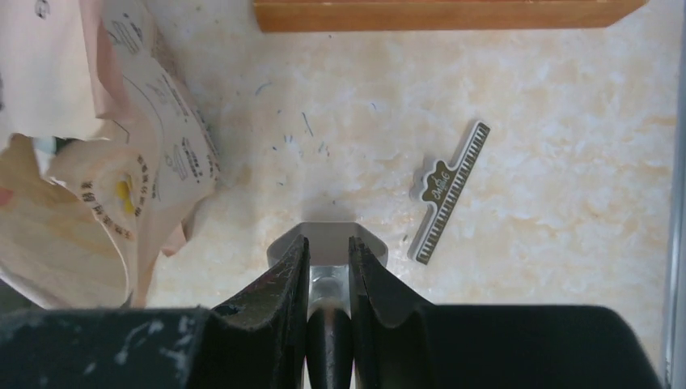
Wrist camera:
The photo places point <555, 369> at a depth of 0.031 meters.
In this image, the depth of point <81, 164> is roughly 0.149 meters.
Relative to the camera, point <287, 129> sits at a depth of 0.334 meters.
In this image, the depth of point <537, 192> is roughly 0.344 meters.
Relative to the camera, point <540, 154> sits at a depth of 0.345 meters.
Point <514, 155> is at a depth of 0.344 meters.
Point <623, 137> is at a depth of 0.349 meters.
